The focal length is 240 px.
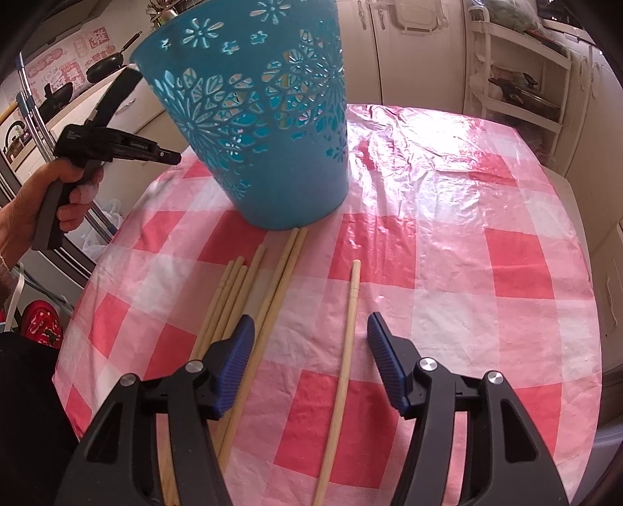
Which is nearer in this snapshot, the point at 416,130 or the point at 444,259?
the point at 444,259

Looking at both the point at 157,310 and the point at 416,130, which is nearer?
the point at 157,310

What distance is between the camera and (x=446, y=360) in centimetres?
10.5

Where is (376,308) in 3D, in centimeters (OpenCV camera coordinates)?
(3.7, 2.7, 13.1)

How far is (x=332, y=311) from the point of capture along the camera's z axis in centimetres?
13.6

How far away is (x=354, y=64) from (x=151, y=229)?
100.7 cm

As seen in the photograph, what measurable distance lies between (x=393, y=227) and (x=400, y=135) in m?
0.139

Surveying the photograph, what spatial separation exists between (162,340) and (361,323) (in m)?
0.140

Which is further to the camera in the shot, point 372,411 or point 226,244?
point 226,244

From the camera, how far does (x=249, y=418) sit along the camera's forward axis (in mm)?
107

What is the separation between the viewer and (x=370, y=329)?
11.6 centimetres

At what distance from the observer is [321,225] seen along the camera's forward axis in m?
0.176

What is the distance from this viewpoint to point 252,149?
117 millimetres

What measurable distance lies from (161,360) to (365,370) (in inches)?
5.37

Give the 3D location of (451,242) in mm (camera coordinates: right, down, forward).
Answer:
(96, -12, 144)

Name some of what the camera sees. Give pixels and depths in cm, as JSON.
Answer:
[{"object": "turquoise plastic basket", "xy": [269, 129], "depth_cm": 10.8}, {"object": "table", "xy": [448, 202], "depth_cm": 16.3}]

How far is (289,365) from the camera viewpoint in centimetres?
12.2

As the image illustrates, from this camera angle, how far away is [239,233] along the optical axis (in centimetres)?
18.9
